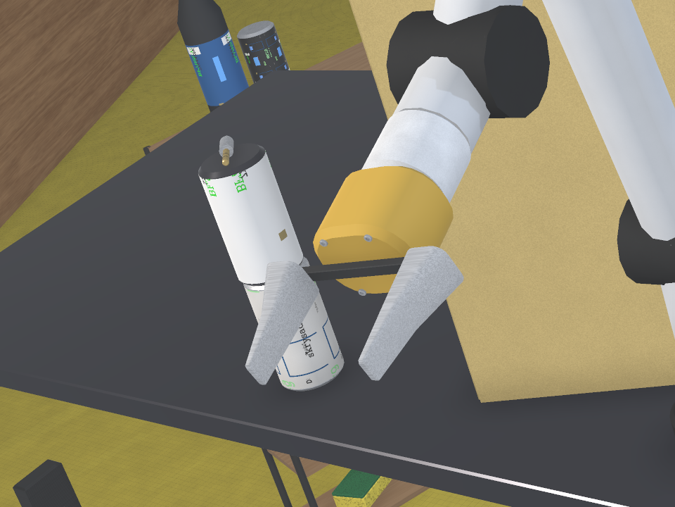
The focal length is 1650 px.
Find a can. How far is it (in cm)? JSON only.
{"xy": [249, 212], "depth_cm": 152.4}
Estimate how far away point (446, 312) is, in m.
1.666
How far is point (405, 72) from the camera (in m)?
1.063
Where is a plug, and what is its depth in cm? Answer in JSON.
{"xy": [226, 149], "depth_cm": 153.0}
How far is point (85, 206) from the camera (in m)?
2.270
